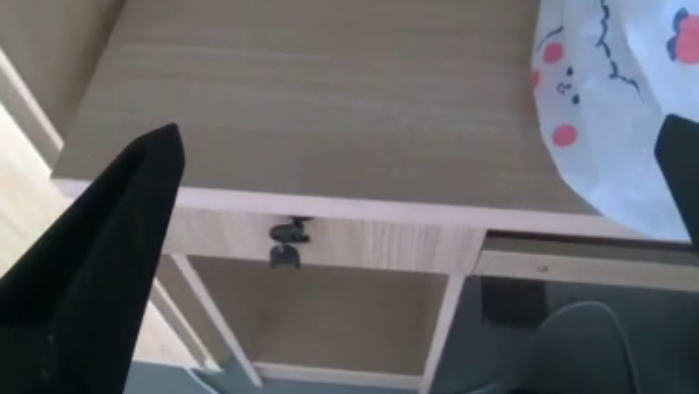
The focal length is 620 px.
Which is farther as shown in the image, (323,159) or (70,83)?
(70,83)

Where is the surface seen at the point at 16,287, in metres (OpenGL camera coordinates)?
(-0.045, -0.012, -0.086)

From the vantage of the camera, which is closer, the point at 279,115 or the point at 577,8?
the point at 577,8

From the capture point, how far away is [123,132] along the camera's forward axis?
0.462 m

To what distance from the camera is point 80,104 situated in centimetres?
51.8

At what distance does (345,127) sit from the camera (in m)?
0.461

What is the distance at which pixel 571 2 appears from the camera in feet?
1.344

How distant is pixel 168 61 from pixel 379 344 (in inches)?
24.56

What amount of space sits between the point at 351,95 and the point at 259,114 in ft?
0.237

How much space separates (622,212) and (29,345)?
36.8 centimetres

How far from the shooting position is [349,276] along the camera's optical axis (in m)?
1.046

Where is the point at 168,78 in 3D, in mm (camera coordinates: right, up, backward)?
(-143, 93, -488)

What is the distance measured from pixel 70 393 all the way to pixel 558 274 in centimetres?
51.1

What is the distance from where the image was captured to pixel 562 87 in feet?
1.405

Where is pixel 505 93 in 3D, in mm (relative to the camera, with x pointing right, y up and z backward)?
(121, 80, -478)

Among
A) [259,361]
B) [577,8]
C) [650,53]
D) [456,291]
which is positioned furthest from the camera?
[259,361]

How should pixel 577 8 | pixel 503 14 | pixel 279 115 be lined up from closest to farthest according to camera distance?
pixel 577 8, pixel 279 115, pixel 503 14

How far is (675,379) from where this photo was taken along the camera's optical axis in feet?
3.449

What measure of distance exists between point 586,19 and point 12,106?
1.339 ft

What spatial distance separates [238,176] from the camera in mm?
439

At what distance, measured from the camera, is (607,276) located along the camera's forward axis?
0.543m

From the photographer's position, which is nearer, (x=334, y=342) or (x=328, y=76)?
(x=328, y=76)

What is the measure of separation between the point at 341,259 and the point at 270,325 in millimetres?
485
